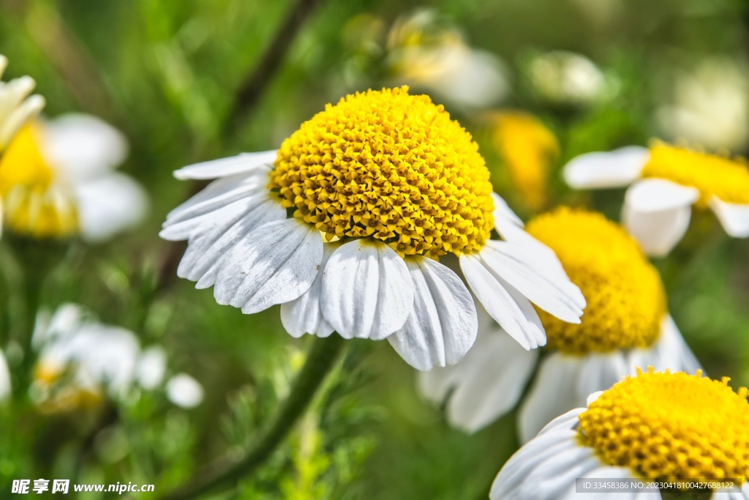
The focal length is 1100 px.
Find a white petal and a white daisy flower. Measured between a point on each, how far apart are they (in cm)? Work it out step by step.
White petal: at (437, 318), depth ≈ 5.6 cm
White daisy flower: at (370, 232), depth ≈ 5.8 cm
Gap across the image ≈ 0.6 cm
Depth gap = 5.8 - 5.6 = 0.2 cm
Distance = √(gap across the image² + depth gap²) = √(0.6² + 0.2²) = 0.6 cm
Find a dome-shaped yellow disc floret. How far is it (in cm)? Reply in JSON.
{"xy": [388, 175], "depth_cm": 5.9}
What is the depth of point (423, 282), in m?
0.057
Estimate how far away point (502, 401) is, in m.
0.069
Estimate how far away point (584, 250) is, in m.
0.069
